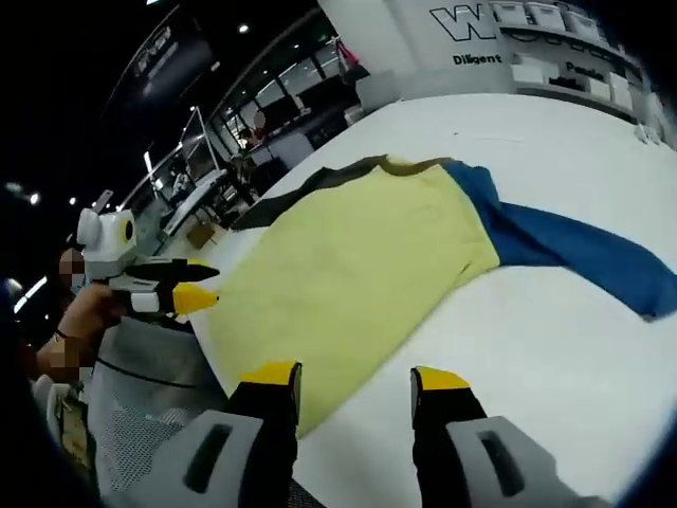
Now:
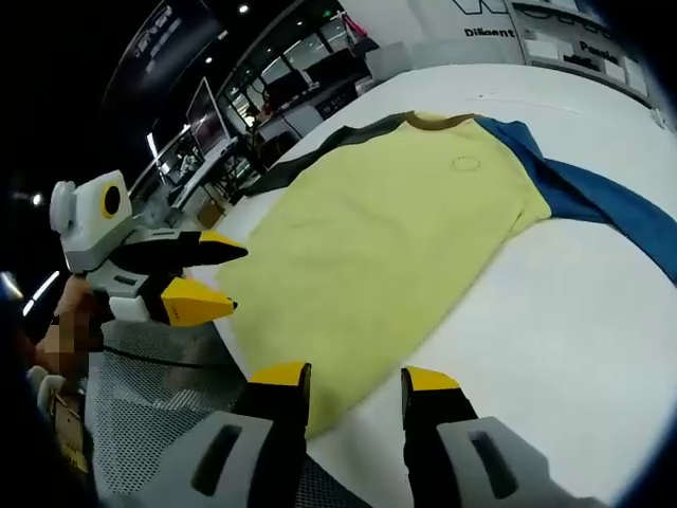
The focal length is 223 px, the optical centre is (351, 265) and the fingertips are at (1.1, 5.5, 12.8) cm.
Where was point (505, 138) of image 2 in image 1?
[466, 185]
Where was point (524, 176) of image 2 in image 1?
[478, 226]
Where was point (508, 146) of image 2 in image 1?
[467, 194]
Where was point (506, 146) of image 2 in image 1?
[465, 194]
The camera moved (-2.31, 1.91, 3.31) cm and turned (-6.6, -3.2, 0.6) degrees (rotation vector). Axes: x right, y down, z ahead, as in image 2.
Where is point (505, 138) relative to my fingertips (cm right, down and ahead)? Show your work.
In image 1: (466, 185)
Lens distortion: too large to triangulate
Estimated depth ≈ 17.8 cm
Right of the camera ≈ 17.5 cm
Down from the camera ≈ -14.5 cm
Offset = (right, down, depth) − fingertips = (17.5, -14.5, 17.8) − (1.1, 5.5, 12.8) = (16.4, -20.0, 5.0) cm
Between the fingers? no
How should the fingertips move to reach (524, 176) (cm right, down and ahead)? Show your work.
In image 1: (478, 226)
Lens distortion: too large to triangulate
Estimated depth ≈ 14.8 cm
Right of the camera ≈ 15.9 cm
Down from the camera ≈ -8.2 cm
Offset = (right, down, depth) − fingertips = (15.9, -8.2, 14.8) − (1.1, 5.5, 12.8) = (14.8, -13.7, 2.0) cm
Between the fingers? no
